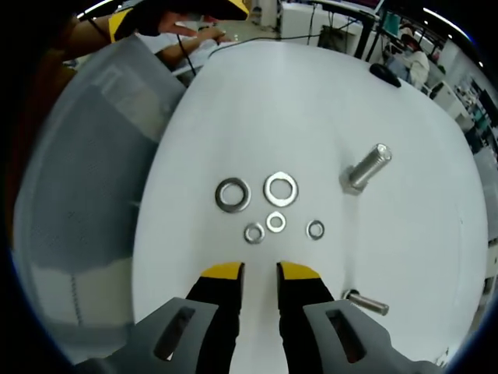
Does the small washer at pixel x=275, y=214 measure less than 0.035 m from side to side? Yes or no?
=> yes
